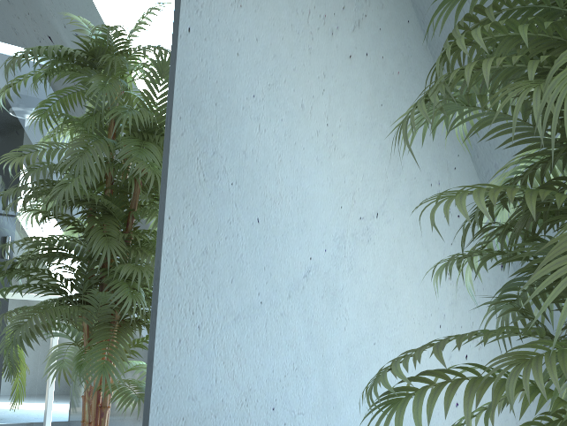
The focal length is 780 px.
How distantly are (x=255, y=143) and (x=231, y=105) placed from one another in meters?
0.12

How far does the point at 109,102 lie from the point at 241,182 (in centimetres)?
41

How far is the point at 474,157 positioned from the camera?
2.73 m

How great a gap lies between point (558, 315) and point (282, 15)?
4.85ft

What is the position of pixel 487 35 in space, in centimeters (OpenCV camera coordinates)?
(34, -30, 133)

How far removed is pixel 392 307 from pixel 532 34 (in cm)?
128

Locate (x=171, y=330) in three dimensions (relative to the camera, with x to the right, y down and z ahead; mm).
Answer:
(-280, 296, 1960)

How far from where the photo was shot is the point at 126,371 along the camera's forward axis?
1894 millimetres

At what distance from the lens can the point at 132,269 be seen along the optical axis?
192 centimetres

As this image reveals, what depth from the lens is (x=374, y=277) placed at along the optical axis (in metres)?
2.41

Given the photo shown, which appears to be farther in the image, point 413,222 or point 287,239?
point 413,222

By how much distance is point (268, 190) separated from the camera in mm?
2177

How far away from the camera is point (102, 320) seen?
6.12ft

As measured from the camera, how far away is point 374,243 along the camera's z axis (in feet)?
7.94

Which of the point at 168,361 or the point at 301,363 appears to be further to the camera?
the point at 301,363

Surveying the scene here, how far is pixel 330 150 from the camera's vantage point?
7.65ft

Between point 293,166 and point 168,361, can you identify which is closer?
point 168,361

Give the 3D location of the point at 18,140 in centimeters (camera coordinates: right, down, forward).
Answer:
(-59, -16, 177)

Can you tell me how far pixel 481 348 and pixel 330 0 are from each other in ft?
4.22

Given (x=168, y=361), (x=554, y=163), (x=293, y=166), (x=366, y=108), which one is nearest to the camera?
(x=554, y=163)

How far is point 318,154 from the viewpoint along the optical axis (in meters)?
2.30

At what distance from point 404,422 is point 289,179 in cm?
87

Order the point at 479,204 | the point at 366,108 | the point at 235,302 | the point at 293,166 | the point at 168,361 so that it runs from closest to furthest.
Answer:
1. the point at 479,204
2. the point at 168,361
3. the point at 235,302
4. the point at 293,166
5. the point at 366,108
